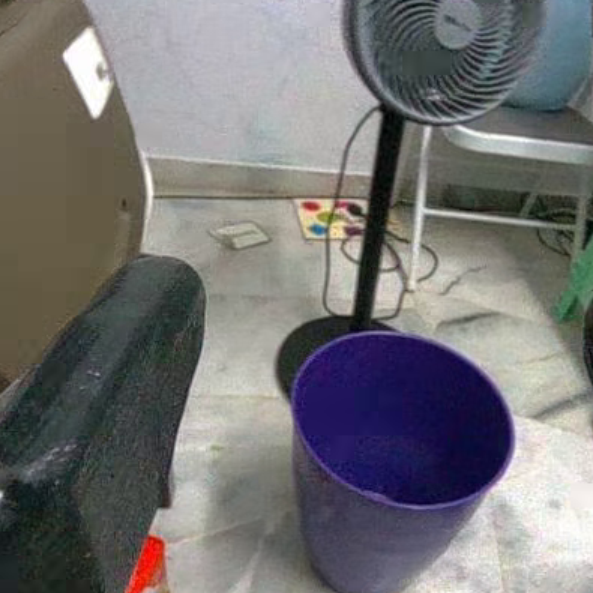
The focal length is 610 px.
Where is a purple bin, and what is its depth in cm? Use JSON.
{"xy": [403, 428], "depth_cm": 90.2}
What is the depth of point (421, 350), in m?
0.846
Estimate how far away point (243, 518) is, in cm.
90.2
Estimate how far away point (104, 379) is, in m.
0.063
